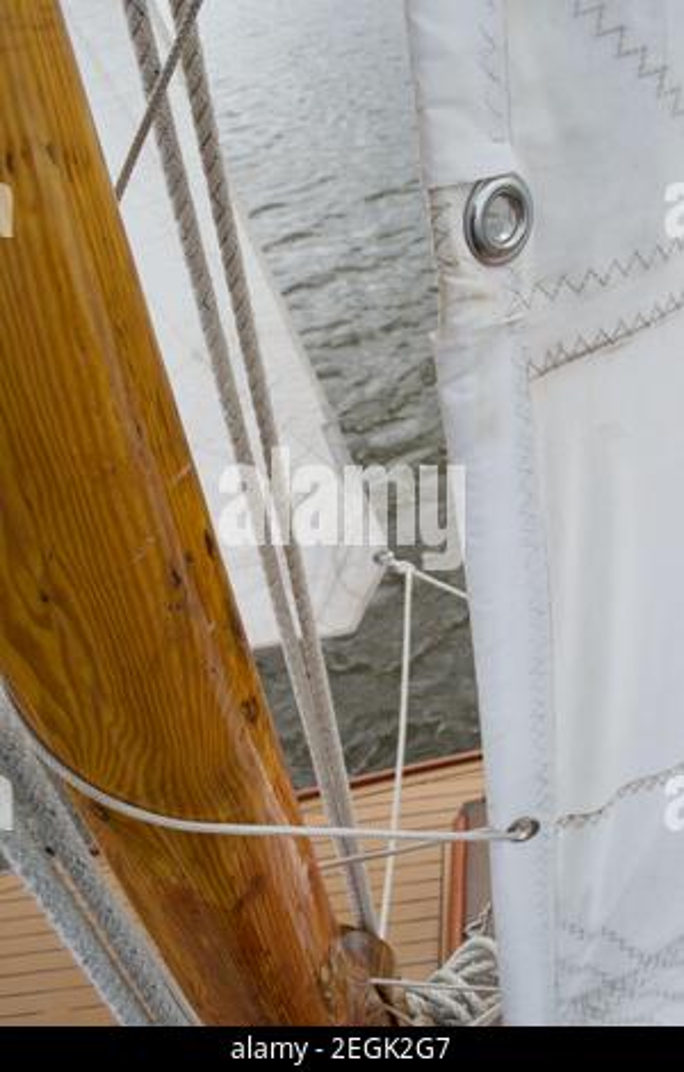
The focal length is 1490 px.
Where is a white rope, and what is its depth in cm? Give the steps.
Position in the image: (265, 829)
Opposite edges: (37, 756), (530, 838)
Apparent size = √((530 − 37)² + (838 − 756)²) = 500 px
True size ≈ 23.4 cm
Distance = focal length × true size ÷ apparent size = 1490 × 23.4 ÷ 500 = 69.7 cm
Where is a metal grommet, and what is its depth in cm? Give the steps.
Position in the image: (498, 220)
Opposite edges: (489, 263), (507, 176)
Apparent size = √((507 − 489)² + (263 − 176)²) = 89 px
True size ≈ 3.7 cm
Distance = focal length × true size ÷ apparent size = 1490 × 3.7 ÷ 89 = 61.9 cm
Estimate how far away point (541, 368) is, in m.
0.66
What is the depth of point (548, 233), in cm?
64.9
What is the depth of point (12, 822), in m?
0.68
